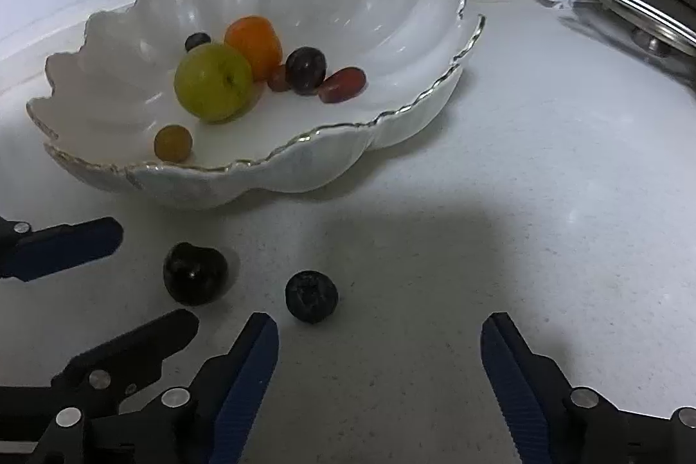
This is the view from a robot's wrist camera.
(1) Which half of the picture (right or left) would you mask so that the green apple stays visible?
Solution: Right
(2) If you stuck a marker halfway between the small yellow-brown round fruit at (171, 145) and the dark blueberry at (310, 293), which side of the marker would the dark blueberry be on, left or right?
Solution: Right
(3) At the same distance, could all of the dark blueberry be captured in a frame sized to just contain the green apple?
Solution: Yes
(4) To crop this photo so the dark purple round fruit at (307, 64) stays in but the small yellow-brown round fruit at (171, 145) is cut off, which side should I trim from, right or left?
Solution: Left
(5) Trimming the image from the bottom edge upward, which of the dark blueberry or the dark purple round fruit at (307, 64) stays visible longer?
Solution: The dark purple round fruit
